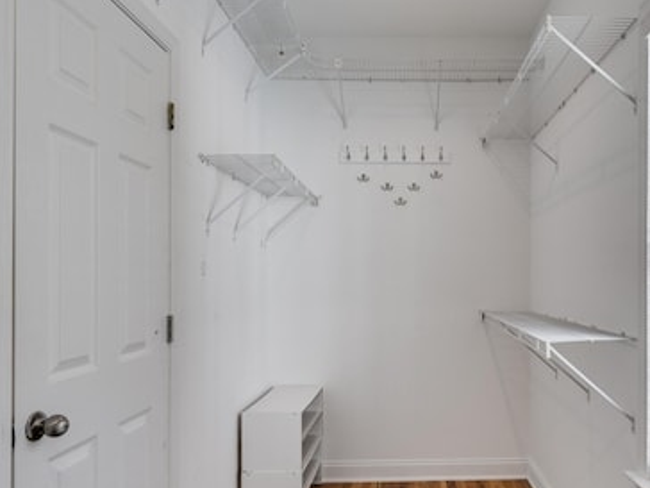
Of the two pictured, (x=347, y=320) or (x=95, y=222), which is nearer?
(x=95, y=222)

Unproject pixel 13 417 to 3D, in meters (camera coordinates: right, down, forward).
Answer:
(-0.68, 0.40, 1.18)

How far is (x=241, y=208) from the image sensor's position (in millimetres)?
2665

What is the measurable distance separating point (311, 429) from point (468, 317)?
120 cm

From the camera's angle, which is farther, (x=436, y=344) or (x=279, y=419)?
(x=436, y=344)

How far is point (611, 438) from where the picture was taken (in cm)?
158

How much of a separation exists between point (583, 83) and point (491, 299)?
139 centimetres

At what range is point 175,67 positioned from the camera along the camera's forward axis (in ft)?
6.53

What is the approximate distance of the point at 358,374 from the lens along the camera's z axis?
297 centimetres

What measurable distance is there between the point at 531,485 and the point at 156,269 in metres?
2.43

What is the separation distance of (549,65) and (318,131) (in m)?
1.43

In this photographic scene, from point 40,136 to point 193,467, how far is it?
137 centimetres

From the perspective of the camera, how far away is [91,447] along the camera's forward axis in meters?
1.44

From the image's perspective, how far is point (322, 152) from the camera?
313 centimetres

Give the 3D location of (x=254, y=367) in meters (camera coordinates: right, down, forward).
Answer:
(-0.38, 0.72, 2.78)

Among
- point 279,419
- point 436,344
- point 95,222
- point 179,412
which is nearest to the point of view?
point 95,222

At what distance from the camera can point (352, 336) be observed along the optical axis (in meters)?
3.00

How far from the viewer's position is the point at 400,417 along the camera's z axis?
2.90 metres

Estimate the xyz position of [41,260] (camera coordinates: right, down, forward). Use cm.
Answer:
(-67, 5, 130)

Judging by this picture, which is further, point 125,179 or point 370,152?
point 370,152

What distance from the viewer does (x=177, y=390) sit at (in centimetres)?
190

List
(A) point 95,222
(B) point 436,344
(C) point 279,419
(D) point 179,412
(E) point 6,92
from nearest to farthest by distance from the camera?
(E) point 6,92, (A) point 95,222, (D) point 179,412, (C) point 279,419, (B) point 436,344

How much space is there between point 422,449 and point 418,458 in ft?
0.20
